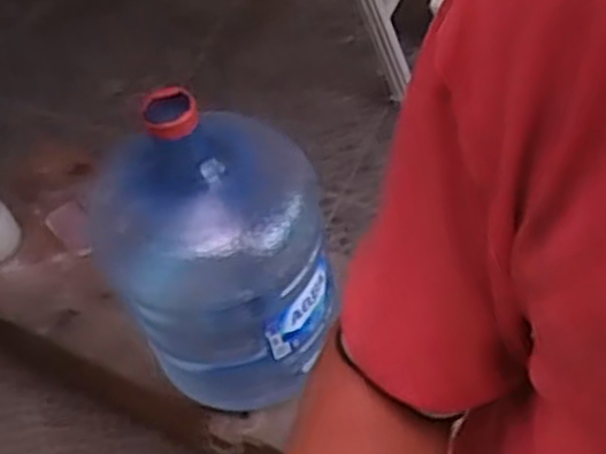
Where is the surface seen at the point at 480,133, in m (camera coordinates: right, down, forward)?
(0.056, -0.029, 0.258)

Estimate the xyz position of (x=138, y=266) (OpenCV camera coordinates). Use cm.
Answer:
(-17.6, 4.2, 93.2)

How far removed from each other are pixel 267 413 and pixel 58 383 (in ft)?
2.123

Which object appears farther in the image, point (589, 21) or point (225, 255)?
point (225, 255)

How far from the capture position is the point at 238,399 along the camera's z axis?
1.129 metres

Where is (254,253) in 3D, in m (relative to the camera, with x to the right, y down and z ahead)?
(-0.051, 0.028, 0.905)

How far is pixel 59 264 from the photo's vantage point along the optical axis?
1373 millimetres

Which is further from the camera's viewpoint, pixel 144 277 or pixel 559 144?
pixel 144 277

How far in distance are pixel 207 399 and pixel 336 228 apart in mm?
687

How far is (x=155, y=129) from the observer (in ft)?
2.820

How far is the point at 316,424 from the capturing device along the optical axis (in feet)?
1.326

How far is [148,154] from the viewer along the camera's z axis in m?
0.954

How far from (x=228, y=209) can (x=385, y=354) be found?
525mm

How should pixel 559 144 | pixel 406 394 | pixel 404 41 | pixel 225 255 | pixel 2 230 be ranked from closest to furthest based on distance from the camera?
pixel 559 144 < pixel 406 394 < pixel 225 255 < pixel 2 230 < pixel 404 41

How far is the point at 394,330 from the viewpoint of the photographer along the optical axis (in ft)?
1.263

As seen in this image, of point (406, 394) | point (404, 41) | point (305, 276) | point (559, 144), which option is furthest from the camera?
point (404, 41)

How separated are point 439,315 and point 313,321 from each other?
71.3 cm

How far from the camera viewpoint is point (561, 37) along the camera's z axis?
21.8 cm

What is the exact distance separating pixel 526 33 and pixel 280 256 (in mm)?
701

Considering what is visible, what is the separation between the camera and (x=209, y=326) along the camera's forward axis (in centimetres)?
97.1

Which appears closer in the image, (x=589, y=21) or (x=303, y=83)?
(x=589, y=21)

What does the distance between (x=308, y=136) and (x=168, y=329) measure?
2.961ft

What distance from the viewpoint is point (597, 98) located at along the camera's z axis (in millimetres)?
217
